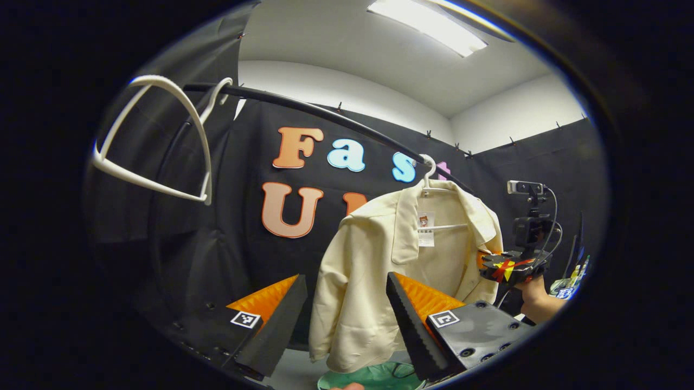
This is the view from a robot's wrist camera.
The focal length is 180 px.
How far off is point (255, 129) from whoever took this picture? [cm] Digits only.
90.1
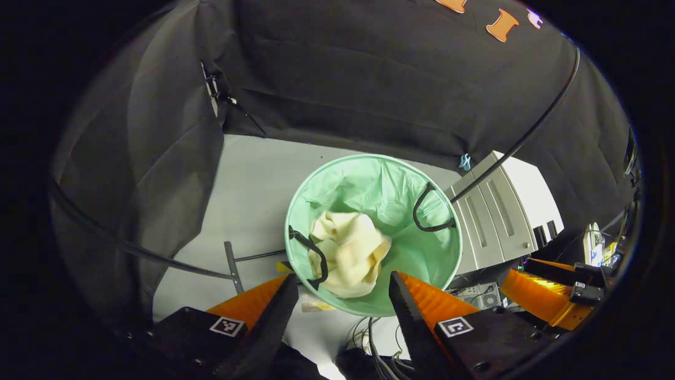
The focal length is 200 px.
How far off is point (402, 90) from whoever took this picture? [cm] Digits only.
71.3
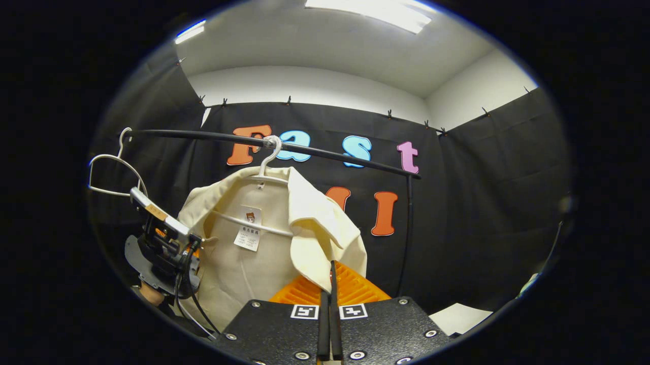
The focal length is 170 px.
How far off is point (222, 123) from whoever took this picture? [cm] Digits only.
94.2
